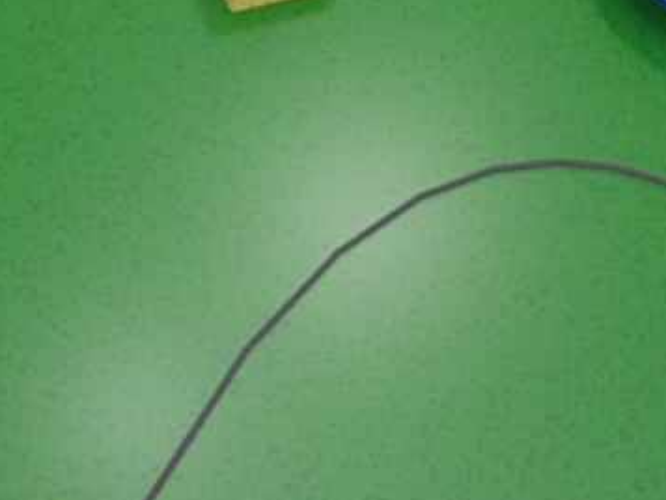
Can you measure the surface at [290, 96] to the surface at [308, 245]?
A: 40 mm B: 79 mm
B
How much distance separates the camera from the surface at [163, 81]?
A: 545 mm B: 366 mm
A
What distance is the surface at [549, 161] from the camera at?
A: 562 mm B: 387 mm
A
